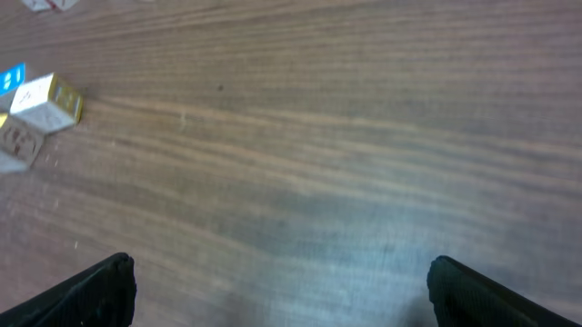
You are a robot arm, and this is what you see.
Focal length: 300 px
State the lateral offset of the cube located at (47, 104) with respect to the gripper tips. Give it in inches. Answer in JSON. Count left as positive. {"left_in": 7.1}
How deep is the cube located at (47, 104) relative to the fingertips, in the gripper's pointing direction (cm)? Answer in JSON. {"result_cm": 14.4}
